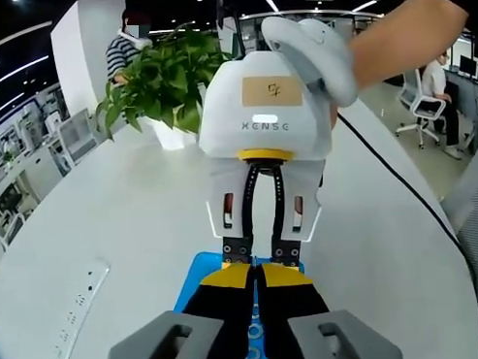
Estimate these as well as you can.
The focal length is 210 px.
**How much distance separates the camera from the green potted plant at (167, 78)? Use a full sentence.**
From where the picture was taken, the green potted plant at (167, 78) is about 38.6cm away.

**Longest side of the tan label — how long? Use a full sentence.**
The estimated length of the tan label is 2.5cm.

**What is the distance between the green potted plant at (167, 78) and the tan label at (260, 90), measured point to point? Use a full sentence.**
The green potted plant at (167, 78) and the tan label at (260, 90) are 39.9cm apart.

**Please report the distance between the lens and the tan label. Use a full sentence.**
Judging by eye, the tan label is 8.0cm from the camera.

